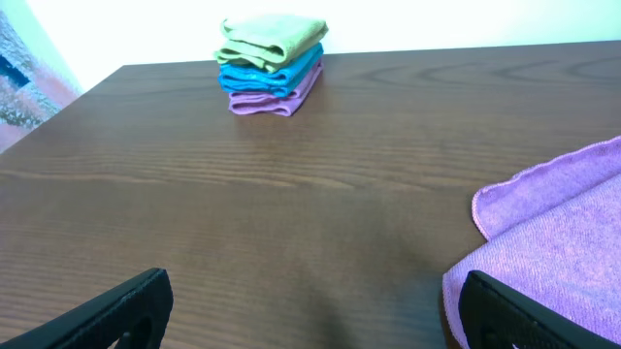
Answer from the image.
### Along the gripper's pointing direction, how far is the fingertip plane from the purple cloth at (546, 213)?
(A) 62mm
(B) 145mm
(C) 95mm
(B) 145mm

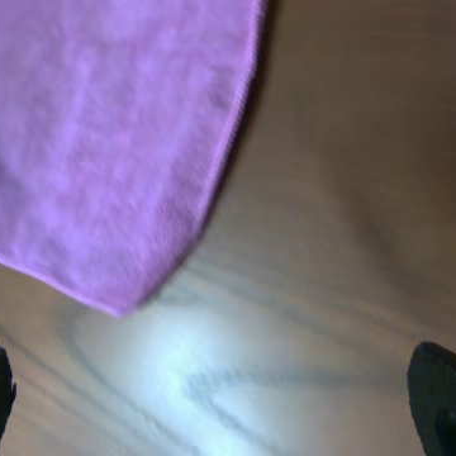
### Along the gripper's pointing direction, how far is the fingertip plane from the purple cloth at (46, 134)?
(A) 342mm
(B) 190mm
(B) 190mm

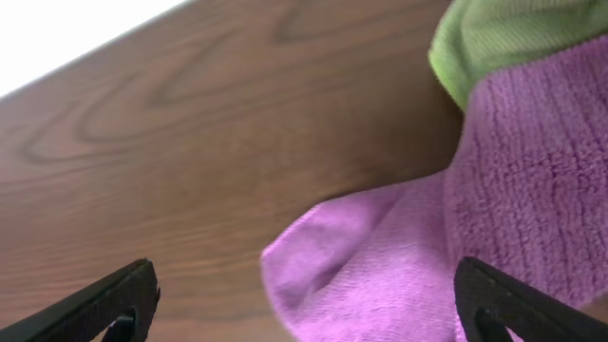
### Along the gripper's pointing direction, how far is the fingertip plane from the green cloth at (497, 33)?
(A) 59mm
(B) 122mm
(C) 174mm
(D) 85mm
(D) 85mm

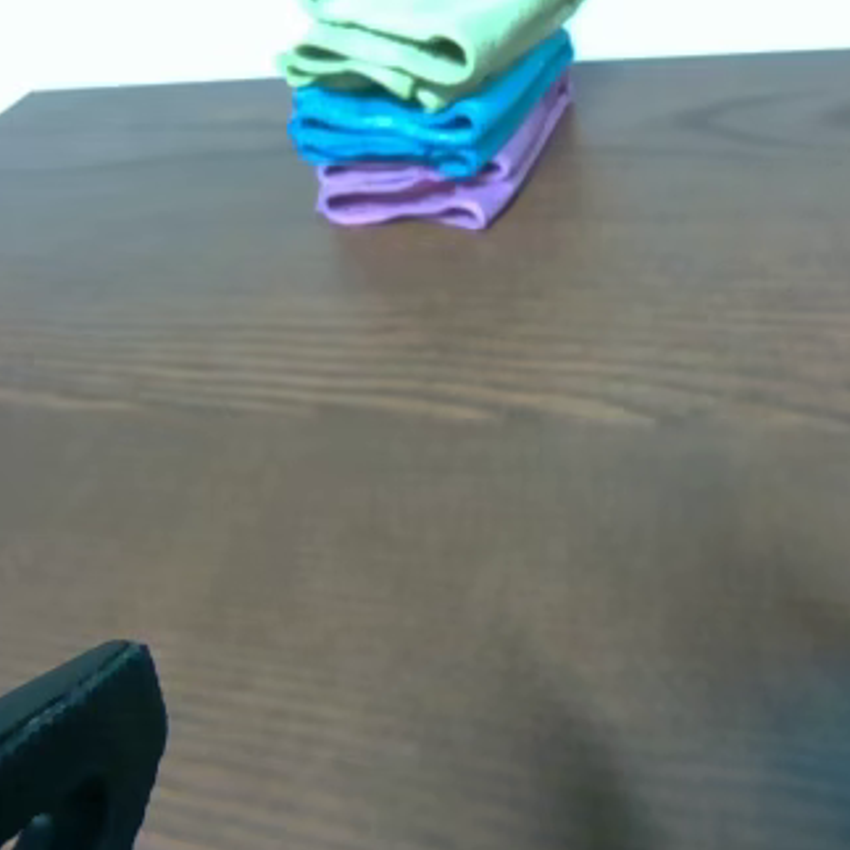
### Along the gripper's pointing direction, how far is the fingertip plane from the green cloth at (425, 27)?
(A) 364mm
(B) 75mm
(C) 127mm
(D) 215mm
(A) 364mm

